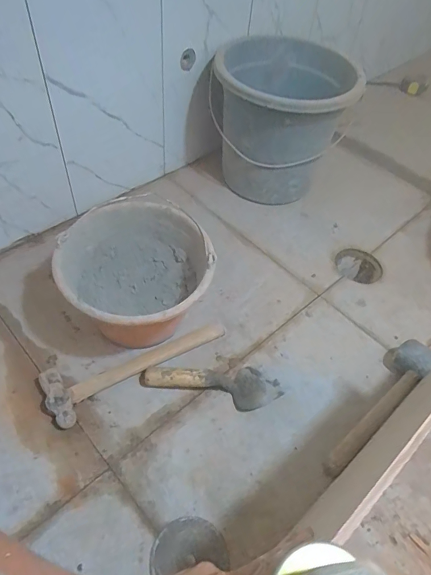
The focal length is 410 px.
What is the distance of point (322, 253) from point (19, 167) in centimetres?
63.8

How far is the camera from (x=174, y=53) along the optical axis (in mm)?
840

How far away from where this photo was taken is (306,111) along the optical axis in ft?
2.560

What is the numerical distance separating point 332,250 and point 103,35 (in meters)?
0.631

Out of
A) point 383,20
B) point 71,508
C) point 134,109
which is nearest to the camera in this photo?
point 71,508

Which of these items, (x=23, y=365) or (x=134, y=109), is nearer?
(x=23, y=365)

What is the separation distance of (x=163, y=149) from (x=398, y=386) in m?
0.728

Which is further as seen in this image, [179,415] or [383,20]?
[383,20]

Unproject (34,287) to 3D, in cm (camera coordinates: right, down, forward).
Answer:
(-35.9, -0.1, 82.0)

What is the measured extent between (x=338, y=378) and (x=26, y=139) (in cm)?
69.9

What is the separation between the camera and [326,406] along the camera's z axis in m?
0.691

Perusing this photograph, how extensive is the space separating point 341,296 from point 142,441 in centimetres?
47.5

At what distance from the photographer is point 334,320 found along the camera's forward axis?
809 mm

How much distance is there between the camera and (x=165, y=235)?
761 mm

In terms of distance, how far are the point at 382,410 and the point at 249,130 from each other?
58.9cm

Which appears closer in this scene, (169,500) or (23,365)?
(169,500)

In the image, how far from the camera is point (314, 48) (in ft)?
3.186

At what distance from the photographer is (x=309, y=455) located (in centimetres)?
63.1

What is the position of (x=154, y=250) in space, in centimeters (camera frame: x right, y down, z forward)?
(-11.3, -6.9, 76.8)

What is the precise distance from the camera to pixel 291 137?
0.827m

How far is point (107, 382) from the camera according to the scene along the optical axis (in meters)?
0.674

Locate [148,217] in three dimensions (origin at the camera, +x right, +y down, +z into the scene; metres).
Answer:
(-0.122, -0.128, 0.754)

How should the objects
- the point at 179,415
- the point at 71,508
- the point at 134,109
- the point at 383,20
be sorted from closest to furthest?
the point at 71,508
the point at 179,415
the point at 134,109
the point at 383,20
